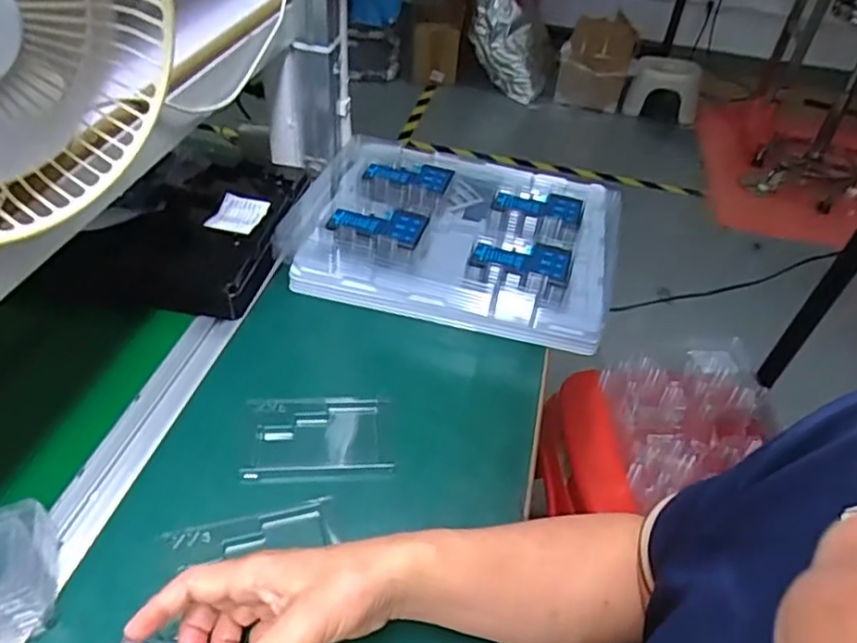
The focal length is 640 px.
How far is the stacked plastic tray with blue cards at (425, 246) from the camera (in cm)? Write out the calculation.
Endpoints: (287, 211), (613, 279)
Actual size ≈ 38.1 cm
Size in pixels = √((613 - 287)² + (279 - 211)²) = 333 px
Depth = focal length · actual size / size in pixels = 640 · 38.1 / 333 = 73.2 cm
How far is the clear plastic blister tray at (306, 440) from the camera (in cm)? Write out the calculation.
Endpoints: (238, 470), (394, 464)
Actual size ≈ 13.0 cm
Size in pixels = √((394 - 238)² + (470 - 464)²) = 156 px
Depth = focal length · actual size / size in pixels = 640 · 13.0 / 156 = 53.3 cm
